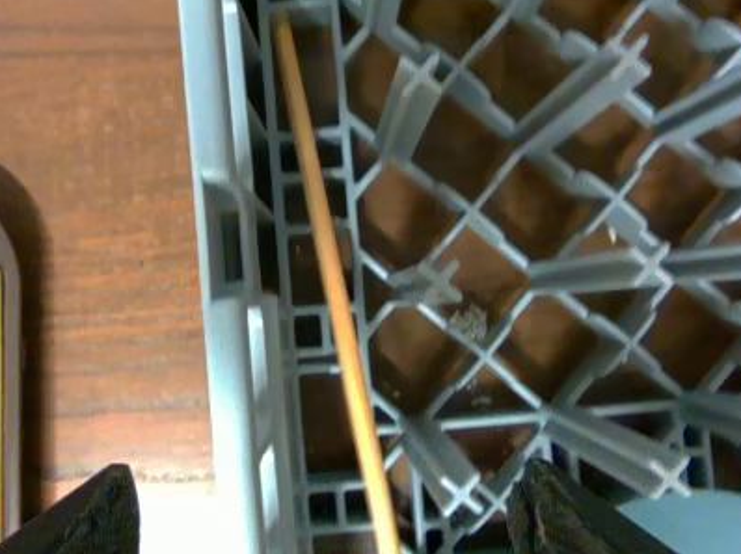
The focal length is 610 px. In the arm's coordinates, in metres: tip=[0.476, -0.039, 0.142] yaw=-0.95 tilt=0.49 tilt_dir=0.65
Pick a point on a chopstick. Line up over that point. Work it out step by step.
Chopstick: pixel (362, 419)
Spot straight below the gripper: (323, 407)
Gap right in the picture ≈ 0.013 m
Gap up in the picture ≈ 0.003 m
Picture right, in the arm's axes = (cos(yaw), sin(yaw)) = (cos(-0.95), sin(-0.95)) = (0.582, -0.813)
Picture up, in the arm's axes = (-sin(yaw), cos(yaw)) = (0.813, 0.582)
Move = gap right × picture right + gap up × picture up = 0.013 × (0.582, -0.813) + 0.003 × (0.813, 0.582) = (0.010, -0.009) m
Goal = tip + move = (0.476, -0.039) + (0.010, -0.009) = (0.486, -0.048) m
Distance to move = √(0.010² + (-0.009)²) = 0.013 m
Lined up before the move (within 0.02 m)? 0.013 < 0.02, so yes
